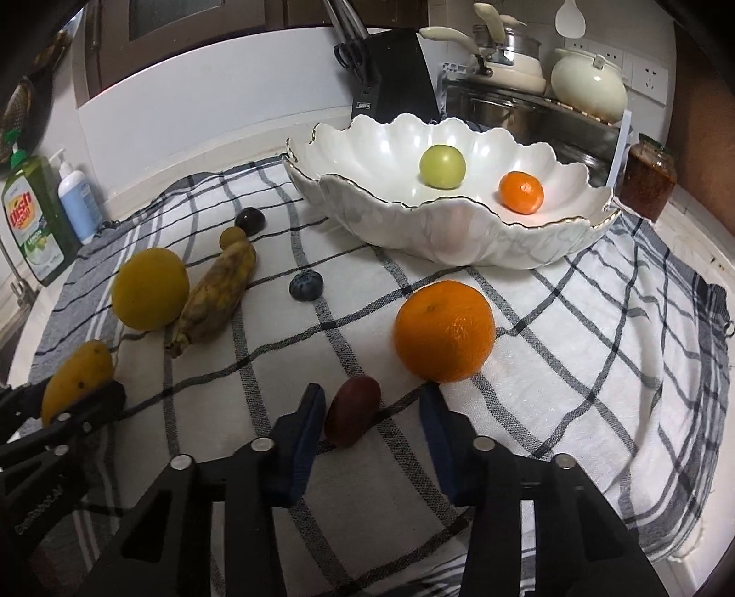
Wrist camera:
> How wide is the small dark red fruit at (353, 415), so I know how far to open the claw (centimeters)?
Around 2 cm across.
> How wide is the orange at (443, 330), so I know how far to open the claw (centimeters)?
Around 4 cm across.
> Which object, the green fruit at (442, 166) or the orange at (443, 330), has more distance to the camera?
The green fruit sits farther back.
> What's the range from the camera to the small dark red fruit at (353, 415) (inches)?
About 4 in from the camera.
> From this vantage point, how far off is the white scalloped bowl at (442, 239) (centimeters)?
Its depth is about 14 cm.
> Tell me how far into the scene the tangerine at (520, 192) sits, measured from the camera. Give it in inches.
About 9 in.
